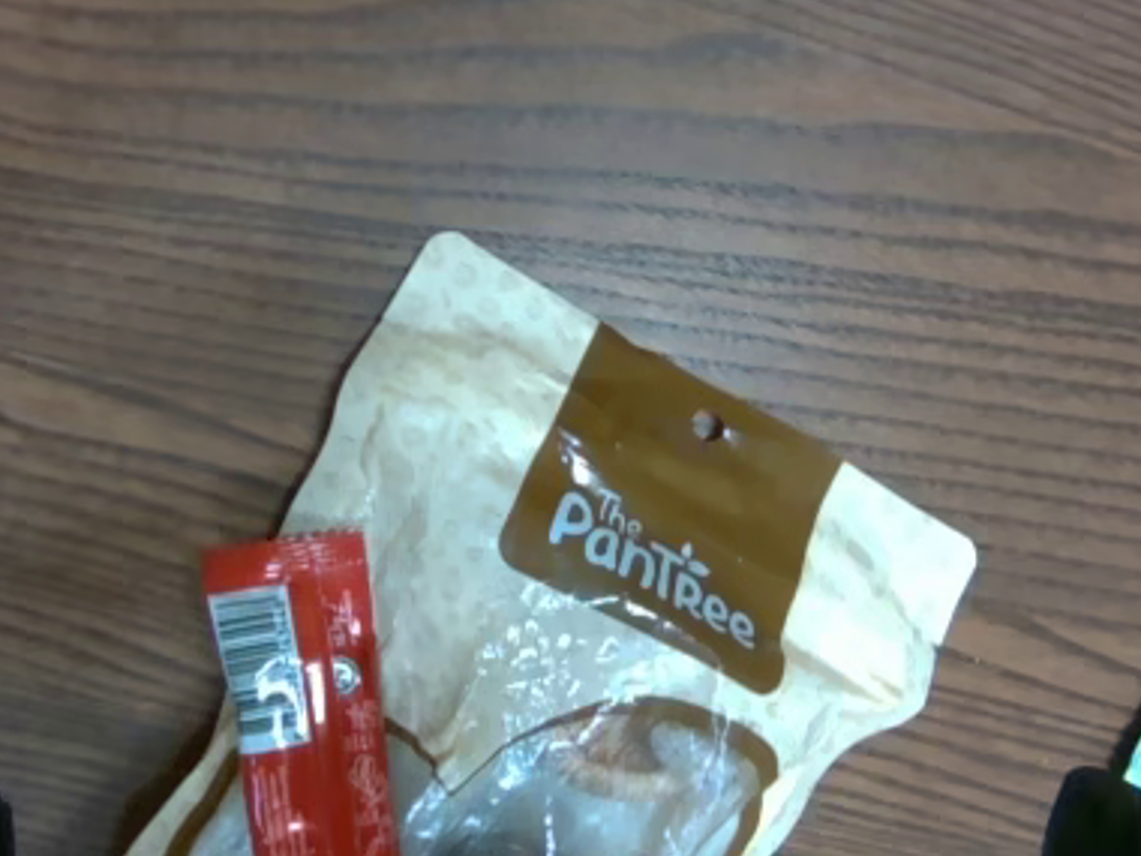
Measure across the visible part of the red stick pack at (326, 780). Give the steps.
True size ~ 2.8 cm
Edge pixels: (245, 792), (385, 773)
Apparent size = sqrt((385 - 245)**2 + (792 - 773)**2) = 141 px
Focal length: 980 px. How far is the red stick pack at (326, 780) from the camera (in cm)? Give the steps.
Distance = focal length * true size / apparent size = 980 * 2.8 / 141 = 19.5 cm
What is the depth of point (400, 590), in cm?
20.3
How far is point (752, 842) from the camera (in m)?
0.228
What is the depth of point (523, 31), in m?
0.225
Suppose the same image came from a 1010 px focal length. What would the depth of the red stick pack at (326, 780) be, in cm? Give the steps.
Distance = focal length * true size / apparent size = 1010 * 2.8 / 141 = 20.1 cm
